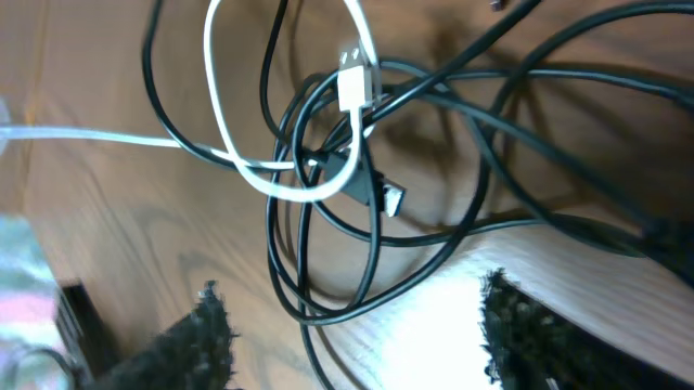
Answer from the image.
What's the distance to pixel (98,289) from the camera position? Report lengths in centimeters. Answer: 43.6
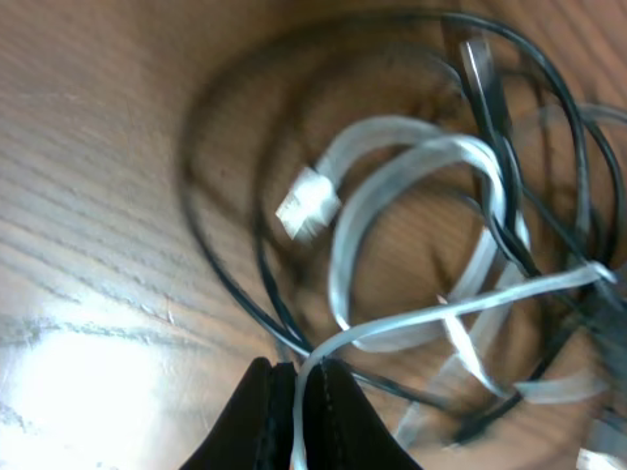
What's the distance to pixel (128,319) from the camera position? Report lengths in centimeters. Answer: 17.7
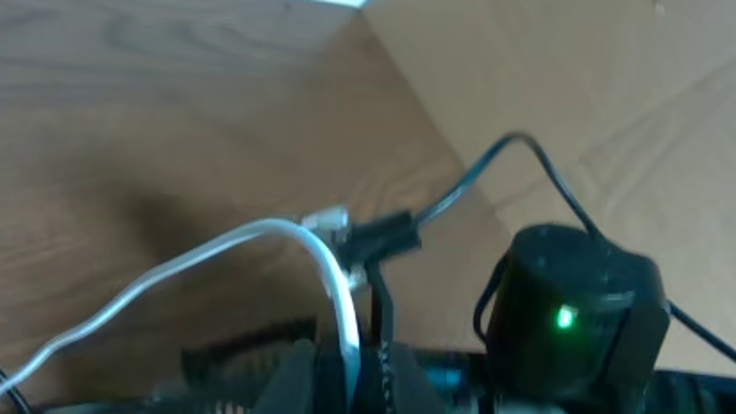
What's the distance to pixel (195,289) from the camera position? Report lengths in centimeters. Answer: 43.3
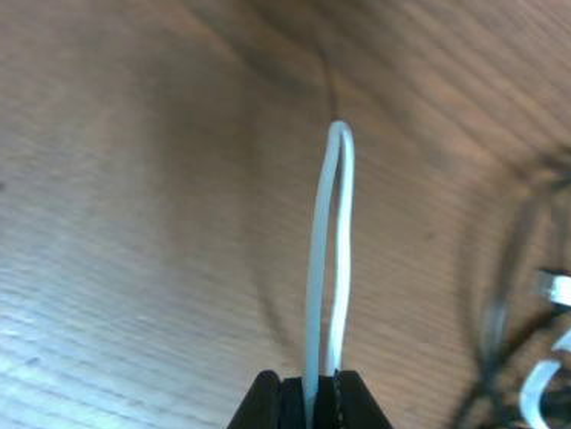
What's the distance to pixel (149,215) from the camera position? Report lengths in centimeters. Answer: 19.2
